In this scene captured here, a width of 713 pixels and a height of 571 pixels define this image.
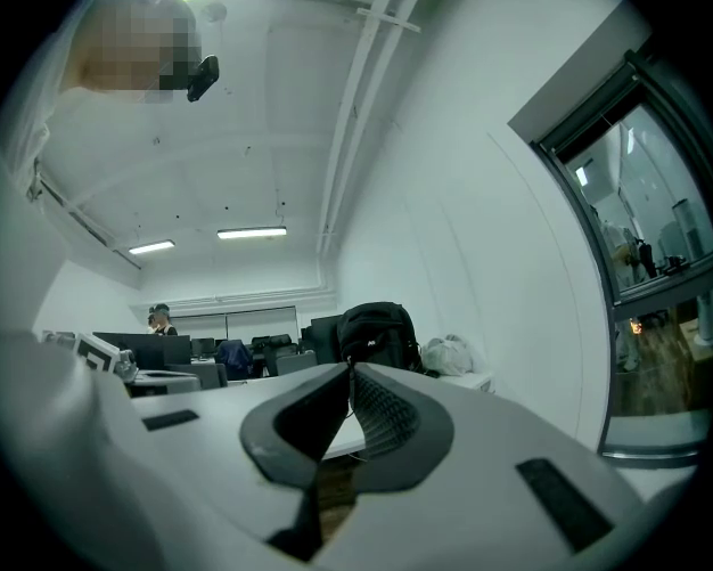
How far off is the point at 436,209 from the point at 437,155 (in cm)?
36.3

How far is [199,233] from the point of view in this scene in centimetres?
270.9

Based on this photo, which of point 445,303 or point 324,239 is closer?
point 445,303

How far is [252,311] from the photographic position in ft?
11.845

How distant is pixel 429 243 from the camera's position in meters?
1.114

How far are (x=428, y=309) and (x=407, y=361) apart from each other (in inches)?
25.35

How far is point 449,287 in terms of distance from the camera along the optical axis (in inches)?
38.97

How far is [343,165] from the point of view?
1.739 m

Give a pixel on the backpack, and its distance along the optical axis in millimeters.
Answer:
[376,332], 635 millimeters

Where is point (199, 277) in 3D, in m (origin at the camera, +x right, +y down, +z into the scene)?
(-3.502, -0.169, 3.054)

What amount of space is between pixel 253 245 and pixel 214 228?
2.982 ft

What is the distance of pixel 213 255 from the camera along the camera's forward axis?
3.183m

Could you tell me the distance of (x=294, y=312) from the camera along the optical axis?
12.633 feet

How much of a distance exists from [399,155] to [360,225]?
1075mm

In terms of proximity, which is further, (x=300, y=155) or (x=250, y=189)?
(x=250, y=189)

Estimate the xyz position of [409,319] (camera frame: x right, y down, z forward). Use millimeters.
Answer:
(213, 138, 670)

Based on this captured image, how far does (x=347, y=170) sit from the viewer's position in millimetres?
1754

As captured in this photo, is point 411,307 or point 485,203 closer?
point 485,203
